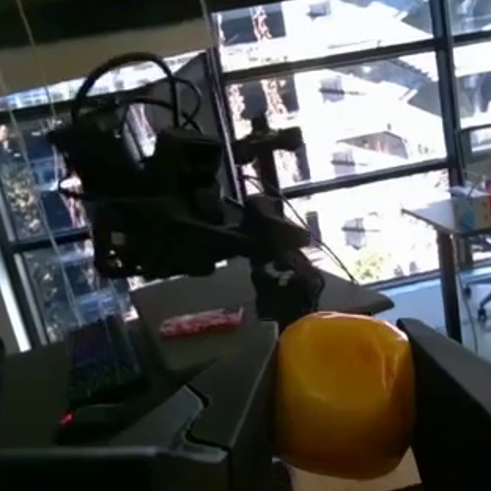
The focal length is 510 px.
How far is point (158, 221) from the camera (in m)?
0.351
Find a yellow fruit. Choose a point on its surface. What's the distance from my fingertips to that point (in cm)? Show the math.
Where the fingertips would meet: pixel (343, 337), depth ~ 10.9 cm
Yellow fruit: pixel (347, 392), depth ~ 8.3 cm
Forward = object depth - fingertip depth = 8.3 - 10.9 = -2.6 cm
Right of the fingertips ~ -0.2 cm
Down from the fingertips ~ 0.5 cm
Distance = sqrt(forward**2 + right**2 + down**2) = sqrt((-2.6)**2 + (-0.2)**2 + 0.5**2) = 2.7 cm
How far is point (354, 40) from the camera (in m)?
3.522
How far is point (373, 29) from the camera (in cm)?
351.9
